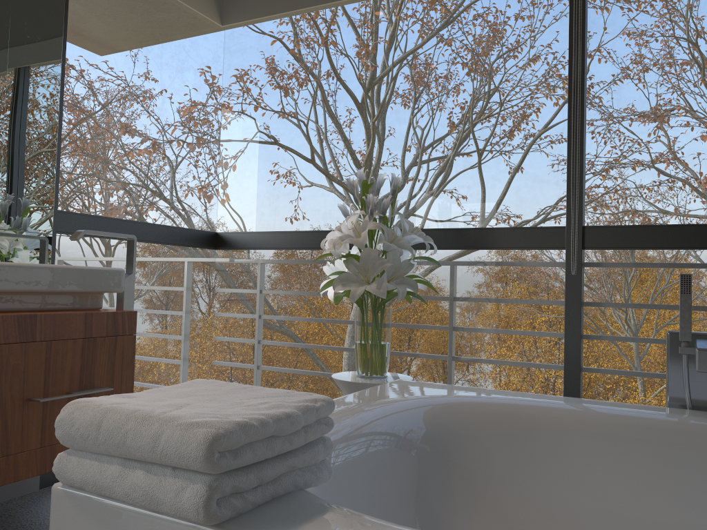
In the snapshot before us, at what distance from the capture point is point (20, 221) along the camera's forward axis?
2252 millimetres

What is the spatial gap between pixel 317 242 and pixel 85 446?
2.12 m

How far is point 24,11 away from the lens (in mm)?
2263

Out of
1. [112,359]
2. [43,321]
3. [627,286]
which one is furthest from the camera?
[627,286]

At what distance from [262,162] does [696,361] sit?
4575 millimetres

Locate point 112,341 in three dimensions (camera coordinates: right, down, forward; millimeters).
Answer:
(-808, 277, 2055)

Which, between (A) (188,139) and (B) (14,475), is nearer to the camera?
(B) (14,475)

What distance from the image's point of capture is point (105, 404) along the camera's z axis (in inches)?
35.3

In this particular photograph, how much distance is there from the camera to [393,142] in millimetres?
5063

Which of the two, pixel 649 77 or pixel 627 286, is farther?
pixel 627 286

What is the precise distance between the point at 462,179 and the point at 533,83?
860 millimetres

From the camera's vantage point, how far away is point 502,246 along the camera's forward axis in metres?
2.55

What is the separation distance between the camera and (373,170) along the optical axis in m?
15.2

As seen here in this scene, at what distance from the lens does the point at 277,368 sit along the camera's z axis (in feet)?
24.1

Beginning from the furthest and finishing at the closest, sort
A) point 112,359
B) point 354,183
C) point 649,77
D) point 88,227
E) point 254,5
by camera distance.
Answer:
point 649,77
point 254,5
point 88,227
point 354,183
point 112,359

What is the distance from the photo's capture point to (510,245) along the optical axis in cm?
254

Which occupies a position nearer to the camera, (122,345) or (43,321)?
(43,321)

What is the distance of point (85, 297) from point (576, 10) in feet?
7.07

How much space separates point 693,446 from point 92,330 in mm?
1768

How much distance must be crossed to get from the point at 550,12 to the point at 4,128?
385cm

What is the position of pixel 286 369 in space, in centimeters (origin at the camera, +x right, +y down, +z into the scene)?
(-81, 134, 741)

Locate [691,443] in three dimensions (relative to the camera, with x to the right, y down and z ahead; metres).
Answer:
(0.84, 0.46, 1.53)

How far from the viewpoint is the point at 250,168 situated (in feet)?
19.1
